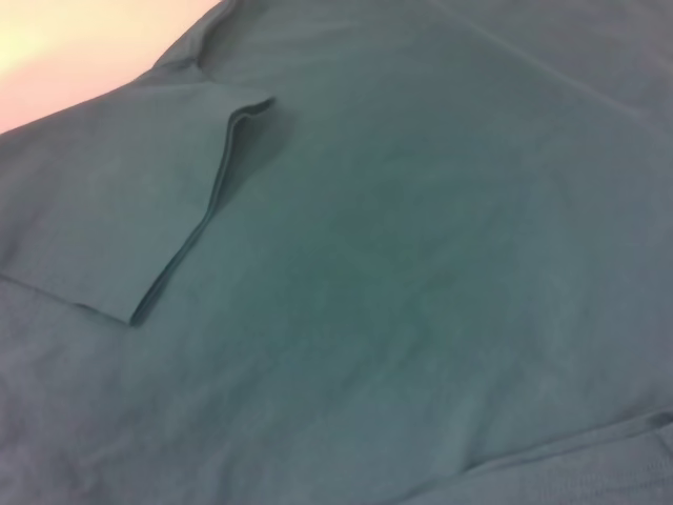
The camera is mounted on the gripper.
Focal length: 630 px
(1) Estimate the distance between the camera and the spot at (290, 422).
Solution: ~11.7 in
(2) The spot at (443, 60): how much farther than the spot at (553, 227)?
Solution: ~3.7 in
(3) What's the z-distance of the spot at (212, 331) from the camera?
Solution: ~13.0 in
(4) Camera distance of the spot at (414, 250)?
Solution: ~14.0 in
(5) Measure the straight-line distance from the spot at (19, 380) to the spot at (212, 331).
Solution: ~3.8 in
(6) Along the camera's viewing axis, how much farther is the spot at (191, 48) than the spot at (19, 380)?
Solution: ~5.9 in
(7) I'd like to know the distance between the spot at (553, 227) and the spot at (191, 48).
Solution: ~11.4 in
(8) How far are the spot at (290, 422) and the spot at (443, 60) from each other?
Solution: ~11.3 in
